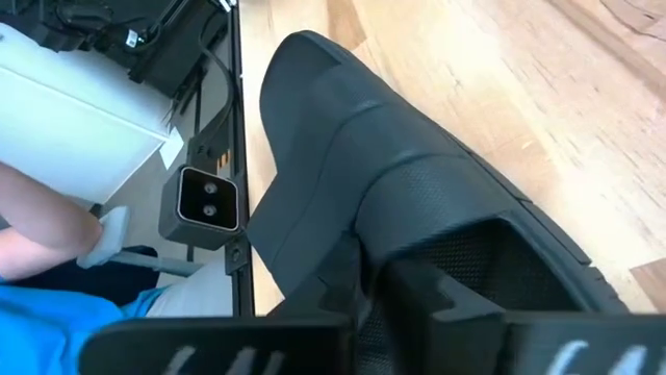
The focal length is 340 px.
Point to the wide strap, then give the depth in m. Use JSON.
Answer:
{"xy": [406, 188], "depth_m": 0.097}

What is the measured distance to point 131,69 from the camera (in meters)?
0.60

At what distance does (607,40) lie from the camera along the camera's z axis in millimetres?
137

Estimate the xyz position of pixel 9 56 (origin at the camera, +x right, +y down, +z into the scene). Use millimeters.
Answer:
(-2109, -844, 2137)

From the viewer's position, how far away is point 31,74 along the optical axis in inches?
88.75

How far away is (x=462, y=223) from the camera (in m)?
0.09

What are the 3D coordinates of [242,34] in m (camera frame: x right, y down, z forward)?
(-0.109, -0.173, 0.377)

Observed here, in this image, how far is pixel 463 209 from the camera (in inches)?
3.52

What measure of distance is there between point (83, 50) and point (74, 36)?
0.085ft

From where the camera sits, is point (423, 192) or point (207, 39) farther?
point (207, 39)

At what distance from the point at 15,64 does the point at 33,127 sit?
0.51 m

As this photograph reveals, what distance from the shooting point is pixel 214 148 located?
0.920 ft

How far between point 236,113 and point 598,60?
27.6 centimetres

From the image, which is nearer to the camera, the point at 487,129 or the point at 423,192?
the point at 423,192

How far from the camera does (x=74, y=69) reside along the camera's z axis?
93.27 inches

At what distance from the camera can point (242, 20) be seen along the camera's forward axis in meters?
0.39

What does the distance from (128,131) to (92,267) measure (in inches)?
97.17

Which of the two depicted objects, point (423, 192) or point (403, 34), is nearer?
point (423, 192)
